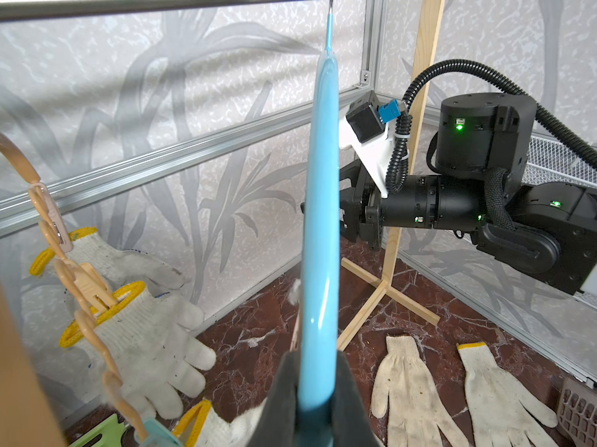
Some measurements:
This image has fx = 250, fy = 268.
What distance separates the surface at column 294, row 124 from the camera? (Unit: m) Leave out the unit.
0.51

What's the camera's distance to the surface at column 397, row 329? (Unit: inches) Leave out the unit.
22

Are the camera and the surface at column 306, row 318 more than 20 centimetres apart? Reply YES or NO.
NO.

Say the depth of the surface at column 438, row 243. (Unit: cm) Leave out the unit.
67

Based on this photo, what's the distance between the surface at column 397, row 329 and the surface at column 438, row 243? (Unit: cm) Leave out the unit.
26

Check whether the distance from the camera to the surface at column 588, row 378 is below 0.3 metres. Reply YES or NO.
NO.

